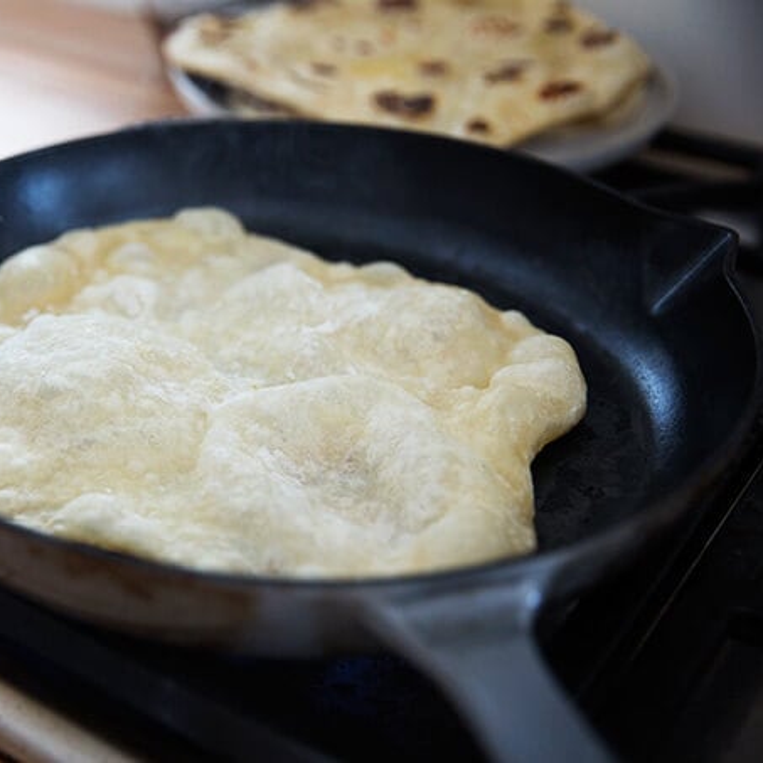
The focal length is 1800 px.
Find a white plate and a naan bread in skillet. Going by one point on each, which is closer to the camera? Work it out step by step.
White plate: pixel (546, 147), depth ≈ 79.4 cm
Naan bread in skillet: pixel (241, 406), depth ≈ 58.2 cm
Comparison: 58.2 < 79.4
Closer to the camera: naan bread in skillet
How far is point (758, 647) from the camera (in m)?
0.551
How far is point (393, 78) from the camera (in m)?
0.848
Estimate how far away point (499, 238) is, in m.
0.686
